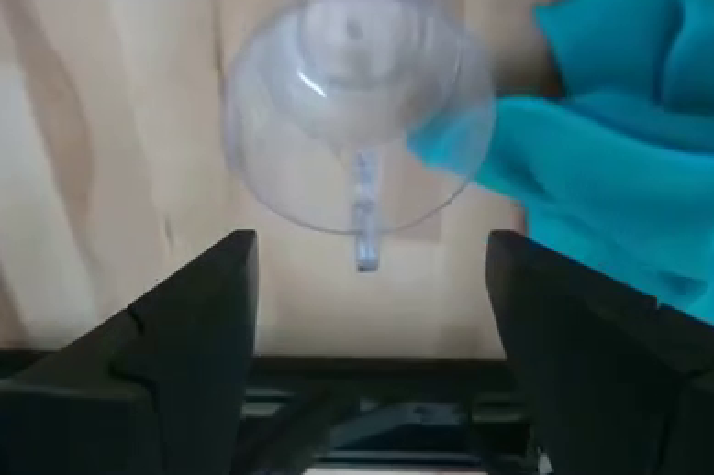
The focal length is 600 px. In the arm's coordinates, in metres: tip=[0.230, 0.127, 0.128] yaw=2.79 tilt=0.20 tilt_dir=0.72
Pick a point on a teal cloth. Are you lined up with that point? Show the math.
Teal cloth: at (702, 156)
Spot straight below the gripper: (394, 19)
Gap right in the picture ≈ 0.106 m
Gap up in the picture ≈ -0.030 m
Picture right, in the arm's axes = (cos(yaw), sin(yaw)) = (cos(2.79), sin(2.79)) = (-0.939, 0.344)
Picture up, in the arm's axes = (-sin(yaw), cos(yaw)) = (-0.344, -0.939)
Move = gap right · picture right + gap up · picture up = 0.106 · (-0.939, 0.344) + (-0.030) · (-0.344, -0.939) = (-0.089, 0.065) m
New position = tip + move = (0.230, 0.127) + (-0.089, 0.065) = (0.141, 0.192) m
Distance to move = √((-0.089)² + 0.065²) = 0.110 m
Lined up (within 0.02 m)? 0.110 ≥ 0.02, so no
